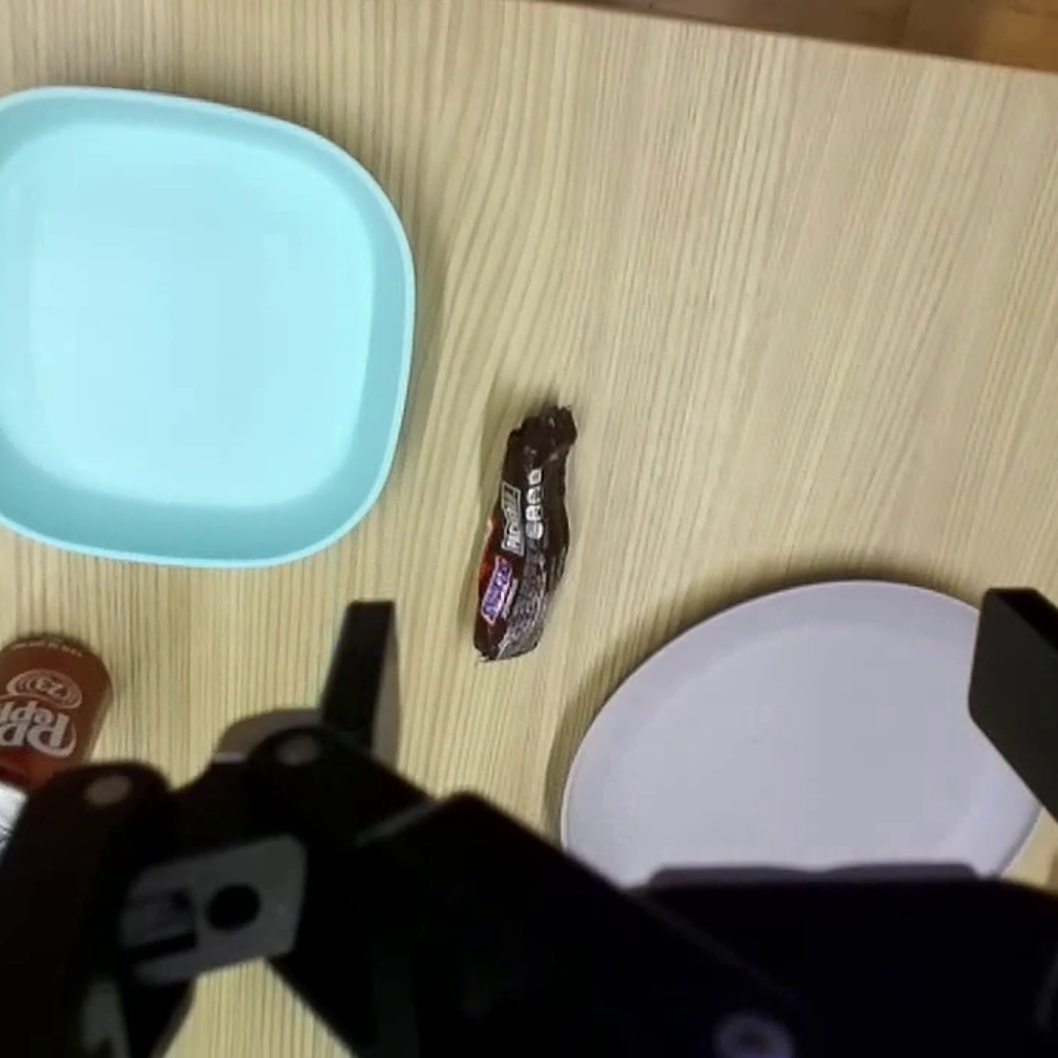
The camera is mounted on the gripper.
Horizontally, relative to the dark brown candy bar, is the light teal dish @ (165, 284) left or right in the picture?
Left

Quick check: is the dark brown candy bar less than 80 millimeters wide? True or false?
True

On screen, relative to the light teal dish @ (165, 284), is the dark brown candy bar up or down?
Down

